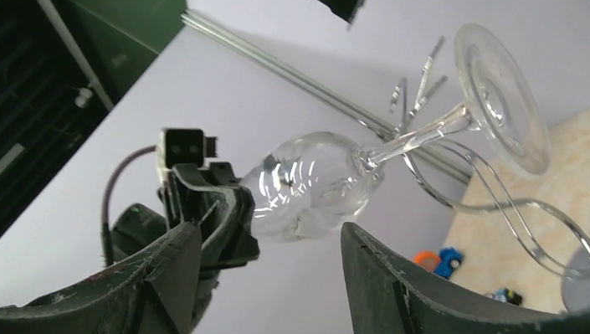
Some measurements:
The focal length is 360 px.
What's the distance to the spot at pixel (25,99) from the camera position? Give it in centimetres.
approx. 201.5 centimetres
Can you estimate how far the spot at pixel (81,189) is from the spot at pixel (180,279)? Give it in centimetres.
approx. 90.5 centimetres
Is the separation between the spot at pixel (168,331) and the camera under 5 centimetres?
no
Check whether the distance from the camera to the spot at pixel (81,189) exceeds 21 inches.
yes
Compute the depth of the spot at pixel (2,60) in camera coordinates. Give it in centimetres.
approx. 178.8 centimetres
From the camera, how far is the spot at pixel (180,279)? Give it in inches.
approx. 4.4 inches
